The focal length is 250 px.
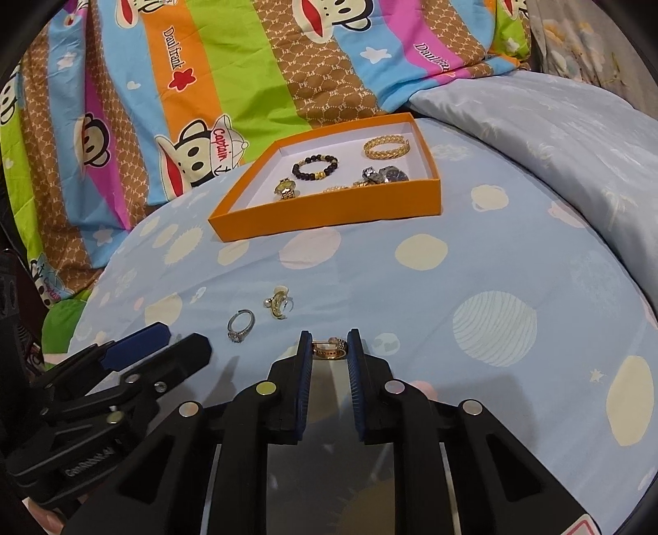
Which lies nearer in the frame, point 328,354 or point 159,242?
point 328,354

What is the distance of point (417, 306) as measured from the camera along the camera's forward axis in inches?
5.28

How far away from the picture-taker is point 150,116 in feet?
1.24

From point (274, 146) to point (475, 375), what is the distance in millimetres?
374

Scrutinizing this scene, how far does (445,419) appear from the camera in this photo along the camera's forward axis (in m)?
0.07

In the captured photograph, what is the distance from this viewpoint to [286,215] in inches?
7.98

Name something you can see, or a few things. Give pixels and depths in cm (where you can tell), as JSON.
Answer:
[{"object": "silver ring", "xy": [241, 325]}, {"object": "gold pearl ring", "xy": [278, 307]}, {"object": "orange box", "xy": [329, 210], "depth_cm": 19.3}]

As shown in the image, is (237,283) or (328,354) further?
(237,283)

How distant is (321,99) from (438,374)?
497mm

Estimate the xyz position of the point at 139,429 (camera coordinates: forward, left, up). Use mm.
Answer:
(62, 71, -57)

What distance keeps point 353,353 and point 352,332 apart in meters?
0.02

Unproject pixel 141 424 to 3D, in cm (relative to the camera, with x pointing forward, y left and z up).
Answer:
(6.4, 7.2, -5.6)

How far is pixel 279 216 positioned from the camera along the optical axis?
204 mm

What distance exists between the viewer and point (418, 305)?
0.441ft

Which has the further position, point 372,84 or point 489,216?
point 372,84

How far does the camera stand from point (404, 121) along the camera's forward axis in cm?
29.2

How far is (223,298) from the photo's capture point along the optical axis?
0.18 metres

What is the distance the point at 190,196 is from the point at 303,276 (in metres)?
0.35
